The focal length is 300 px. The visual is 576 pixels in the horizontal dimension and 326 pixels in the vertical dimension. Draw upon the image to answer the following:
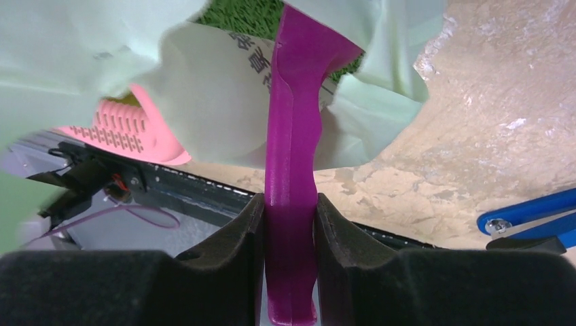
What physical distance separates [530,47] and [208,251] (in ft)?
1.02

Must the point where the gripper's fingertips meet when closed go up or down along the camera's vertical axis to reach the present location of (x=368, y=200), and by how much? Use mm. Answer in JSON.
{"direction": "down", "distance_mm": 30}

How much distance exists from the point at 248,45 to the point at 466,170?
0.30 metres

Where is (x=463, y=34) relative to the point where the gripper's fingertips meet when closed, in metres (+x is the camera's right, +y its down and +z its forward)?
(0.153, -0.134, 0.110)

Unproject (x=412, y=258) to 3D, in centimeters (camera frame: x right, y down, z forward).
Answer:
(1.4, 1.0, 3.4)

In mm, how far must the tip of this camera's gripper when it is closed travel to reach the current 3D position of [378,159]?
246

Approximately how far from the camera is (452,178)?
0.35m

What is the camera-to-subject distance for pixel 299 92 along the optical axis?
12.3 cm

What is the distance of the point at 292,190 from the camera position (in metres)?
0.12

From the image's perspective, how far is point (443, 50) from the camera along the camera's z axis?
27.3 cm

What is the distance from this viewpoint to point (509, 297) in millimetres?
31

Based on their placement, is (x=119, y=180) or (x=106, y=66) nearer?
(x=106, y=66)

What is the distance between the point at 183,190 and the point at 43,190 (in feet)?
0.71

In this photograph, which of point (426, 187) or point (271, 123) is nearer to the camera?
point (271, 123)

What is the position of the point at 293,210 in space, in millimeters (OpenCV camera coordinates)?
(0, 17, 119)

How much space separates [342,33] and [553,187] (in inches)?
13.48

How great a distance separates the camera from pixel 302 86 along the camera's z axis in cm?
12.3

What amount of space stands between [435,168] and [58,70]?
1.166 ft

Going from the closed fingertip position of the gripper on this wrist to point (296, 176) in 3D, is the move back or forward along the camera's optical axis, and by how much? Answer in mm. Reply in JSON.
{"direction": "back", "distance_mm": 28}

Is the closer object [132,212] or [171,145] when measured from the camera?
[171,145]

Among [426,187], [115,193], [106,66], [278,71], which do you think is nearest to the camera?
[106,66]

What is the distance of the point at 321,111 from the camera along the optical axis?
4.91 inches

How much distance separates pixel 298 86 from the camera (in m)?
0.12

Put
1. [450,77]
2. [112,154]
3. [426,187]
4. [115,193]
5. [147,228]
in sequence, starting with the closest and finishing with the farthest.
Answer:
[450,77] → [426,187] → [112,154] → [115,193] → [147,228]

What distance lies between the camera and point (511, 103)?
11.03 inches

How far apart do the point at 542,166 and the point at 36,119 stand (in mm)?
405

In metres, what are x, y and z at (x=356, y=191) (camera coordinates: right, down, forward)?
(0.087, 0.033, 0.413)
